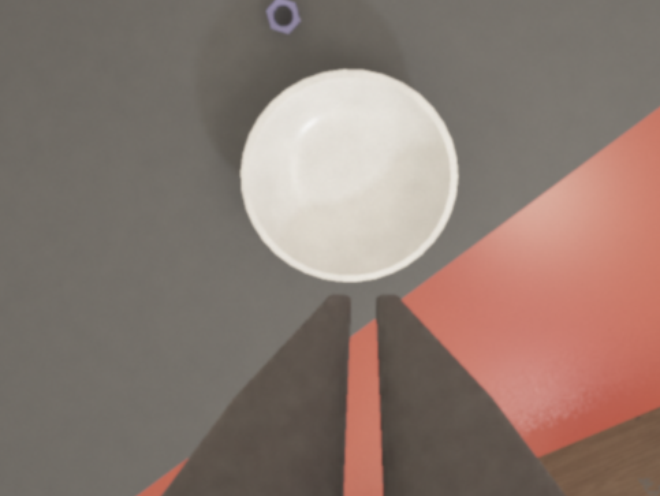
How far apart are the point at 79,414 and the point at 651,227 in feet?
1.111

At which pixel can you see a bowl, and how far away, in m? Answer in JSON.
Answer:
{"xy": [349, 175], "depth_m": 0.271}

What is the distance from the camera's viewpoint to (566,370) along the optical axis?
1.050ft

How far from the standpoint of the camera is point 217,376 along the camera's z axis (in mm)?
318

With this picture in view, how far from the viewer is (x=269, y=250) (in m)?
0.290

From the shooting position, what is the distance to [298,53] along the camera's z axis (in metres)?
0.255

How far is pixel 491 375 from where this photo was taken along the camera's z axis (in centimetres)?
32.1

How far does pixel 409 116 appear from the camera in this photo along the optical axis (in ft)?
0.824

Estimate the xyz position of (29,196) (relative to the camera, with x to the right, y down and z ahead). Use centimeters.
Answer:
(-14.6, -2.5, 28.0)

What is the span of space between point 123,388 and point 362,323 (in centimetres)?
14.1

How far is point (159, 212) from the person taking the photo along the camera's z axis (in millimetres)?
283

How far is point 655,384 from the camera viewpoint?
324mm

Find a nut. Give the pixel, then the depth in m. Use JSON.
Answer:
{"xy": [272, 15], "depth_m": 0.243}

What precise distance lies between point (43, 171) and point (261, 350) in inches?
5.58

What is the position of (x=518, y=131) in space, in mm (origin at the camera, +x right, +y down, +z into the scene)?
(94, -58, 267)
